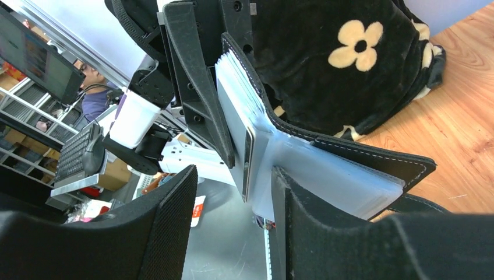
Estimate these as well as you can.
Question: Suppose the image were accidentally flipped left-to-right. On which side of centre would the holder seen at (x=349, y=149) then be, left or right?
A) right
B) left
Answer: B

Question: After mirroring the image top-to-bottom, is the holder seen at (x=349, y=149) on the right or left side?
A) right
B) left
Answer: A

